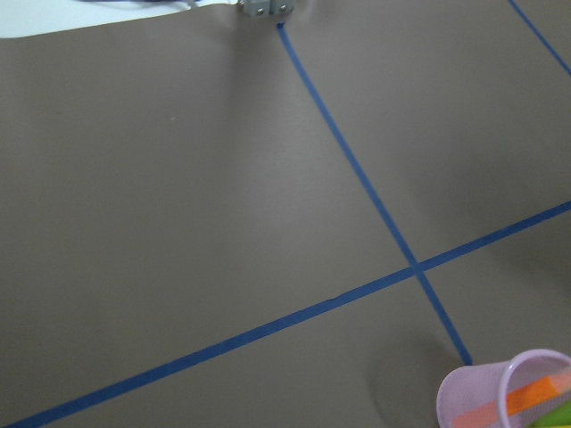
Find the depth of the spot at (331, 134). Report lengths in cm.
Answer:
About 47.9 cm
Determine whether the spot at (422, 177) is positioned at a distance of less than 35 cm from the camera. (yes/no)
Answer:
No
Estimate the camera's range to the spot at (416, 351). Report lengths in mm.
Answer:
About 388 mm
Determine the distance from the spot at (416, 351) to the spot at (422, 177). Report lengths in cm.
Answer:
About 19.5 cm
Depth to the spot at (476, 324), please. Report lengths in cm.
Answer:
About 41.1 cm
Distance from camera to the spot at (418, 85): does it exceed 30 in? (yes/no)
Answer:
No
